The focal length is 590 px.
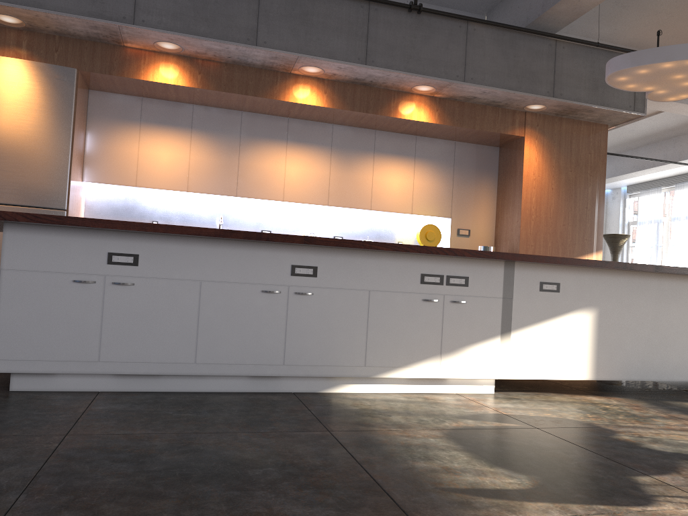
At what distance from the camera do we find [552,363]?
4169 millimetres

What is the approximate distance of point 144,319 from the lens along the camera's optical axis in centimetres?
339

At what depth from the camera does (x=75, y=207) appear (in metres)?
5.49

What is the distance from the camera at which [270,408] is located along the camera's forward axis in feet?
10.4

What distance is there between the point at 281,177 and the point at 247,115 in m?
0.73

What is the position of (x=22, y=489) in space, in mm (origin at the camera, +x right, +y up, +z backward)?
(-1050, -662, -1802)

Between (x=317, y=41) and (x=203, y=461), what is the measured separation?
13.8 ft

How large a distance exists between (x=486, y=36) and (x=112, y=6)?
11.2ft

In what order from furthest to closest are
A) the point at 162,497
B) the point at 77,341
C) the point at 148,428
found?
the point at 77,341 > the point at 148,428 > the point at 162,497

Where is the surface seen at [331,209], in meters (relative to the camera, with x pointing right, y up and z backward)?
(-0.43, 0.69, -6.69)

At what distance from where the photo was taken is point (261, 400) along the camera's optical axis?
11.1 ft

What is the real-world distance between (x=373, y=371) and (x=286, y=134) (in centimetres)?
340

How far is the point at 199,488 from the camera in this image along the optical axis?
1.90 meters

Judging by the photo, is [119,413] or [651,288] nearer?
[119,413]

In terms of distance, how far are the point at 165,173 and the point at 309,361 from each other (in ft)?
10.6

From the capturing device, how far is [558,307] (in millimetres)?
4188

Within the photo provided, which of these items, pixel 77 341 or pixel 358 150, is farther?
pixel 358 150

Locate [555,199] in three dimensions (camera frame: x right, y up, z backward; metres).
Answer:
(2.08, 0.80, -6.63)

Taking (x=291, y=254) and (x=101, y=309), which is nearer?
(x=101, y=309)

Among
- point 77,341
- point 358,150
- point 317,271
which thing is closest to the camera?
point 77,341

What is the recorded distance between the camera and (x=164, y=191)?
6168 millimetres

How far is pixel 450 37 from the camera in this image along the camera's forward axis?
5.74 meters

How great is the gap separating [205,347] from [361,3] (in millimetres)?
3638
